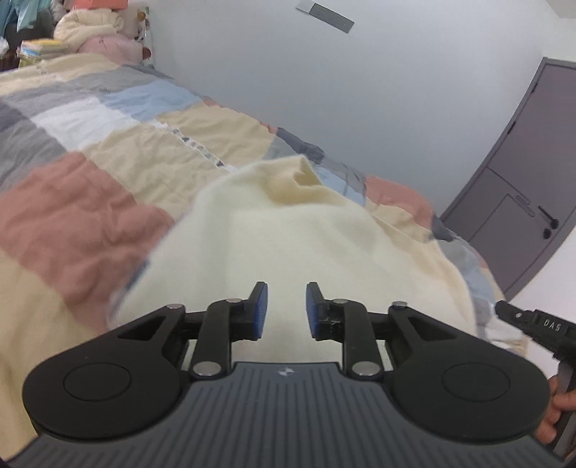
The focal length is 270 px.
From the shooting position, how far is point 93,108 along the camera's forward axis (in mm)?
397

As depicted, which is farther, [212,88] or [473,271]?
[212,88]

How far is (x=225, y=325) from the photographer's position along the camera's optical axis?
0.269 feet

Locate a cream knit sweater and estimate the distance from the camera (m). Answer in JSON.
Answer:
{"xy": [288, 230], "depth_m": 0.296}

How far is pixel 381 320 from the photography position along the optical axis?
95 mm

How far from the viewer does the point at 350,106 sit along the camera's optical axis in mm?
1494

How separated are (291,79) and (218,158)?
123.1 cm

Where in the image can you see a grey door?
[522,187]

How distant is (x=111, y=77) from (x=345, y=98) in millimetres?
1295

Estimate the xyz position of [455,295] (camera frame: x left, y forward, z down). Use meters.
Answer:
(-0.269, 0.367, 0.111)

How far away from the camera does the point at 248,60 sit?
1.42 meters

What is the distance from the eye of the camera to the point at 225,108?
0.66 m

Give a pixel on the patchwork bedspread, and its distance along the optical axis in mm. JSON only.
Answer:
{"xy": [72, 216], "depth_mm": 216}

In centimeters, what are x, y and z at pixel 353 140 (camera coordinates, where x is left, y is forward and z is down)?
(-40.5, 159.9, -53.9)

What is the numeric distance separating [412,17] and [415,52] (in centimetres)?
23.6

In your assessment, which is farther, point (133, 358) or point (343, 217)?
point (343, 217)

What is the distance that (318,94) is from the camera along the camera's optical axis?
148.3 centimetres

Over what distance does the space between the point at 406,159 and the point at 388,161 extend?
12.5 cm

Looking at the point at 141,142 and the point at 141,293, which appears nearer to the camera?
the point at 141,293

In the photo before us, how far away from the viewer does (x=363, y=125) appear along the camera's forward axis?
5.057ft

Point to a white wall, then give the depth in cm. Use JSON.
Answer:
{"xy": [360, 108], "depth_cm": 149.0}
